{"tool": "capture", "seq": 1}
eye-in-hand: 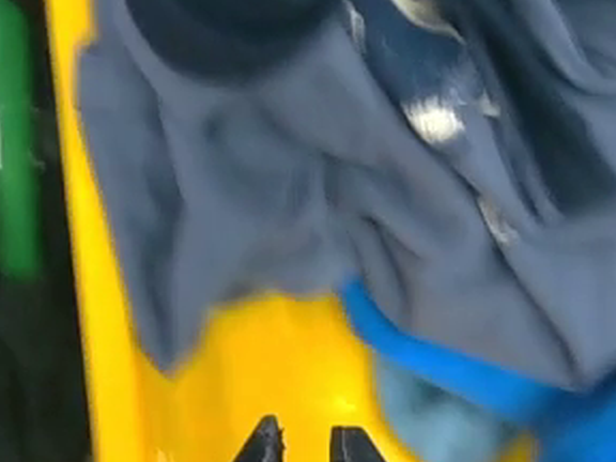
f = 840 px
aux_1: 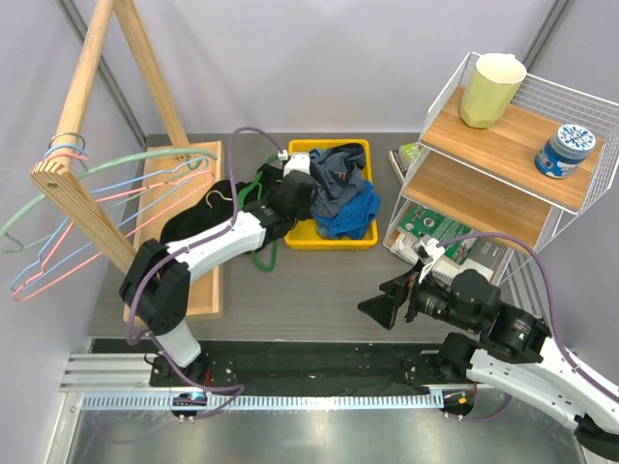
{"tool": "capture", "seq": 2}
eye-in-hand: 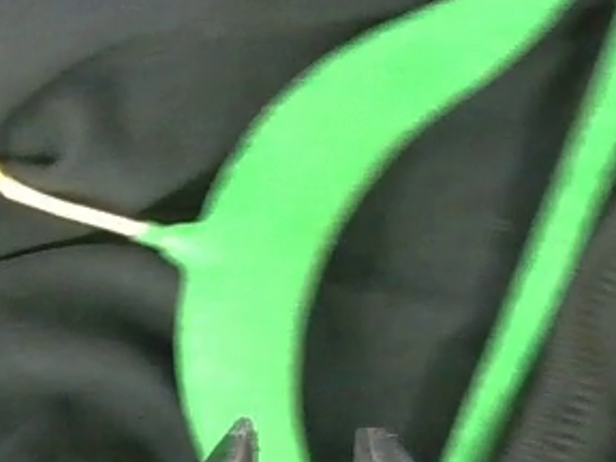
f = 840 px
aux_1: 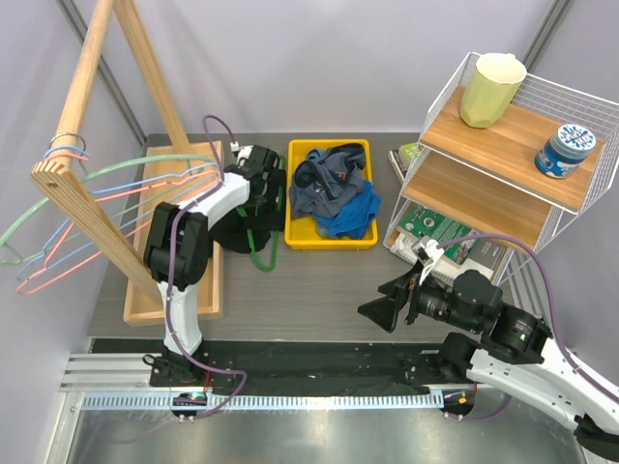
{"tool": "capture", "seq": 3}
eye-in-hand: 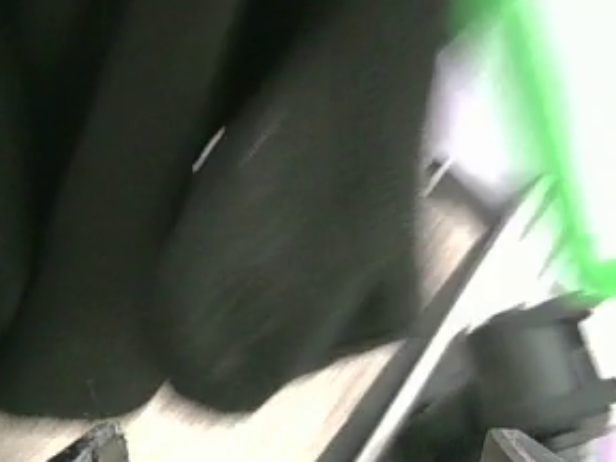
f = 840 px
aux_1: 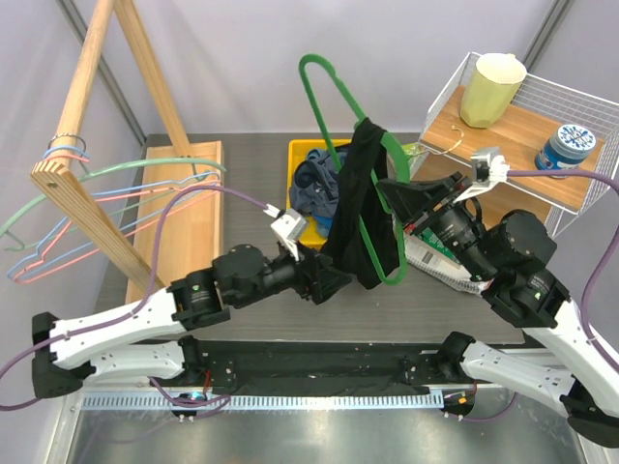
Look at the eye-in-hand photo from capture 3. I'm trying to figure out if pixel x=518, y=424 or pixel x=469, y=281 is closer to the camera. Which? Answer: Pixel x=518, y=424.
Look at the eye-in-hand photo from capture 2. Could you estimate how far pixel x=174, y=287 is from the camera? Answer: 0.166 m.
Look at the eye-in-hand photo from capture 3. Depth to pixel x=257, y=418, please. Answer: 0.493 m.
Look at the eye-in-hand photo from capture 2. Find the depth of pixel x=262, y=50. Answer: 0.155 m.
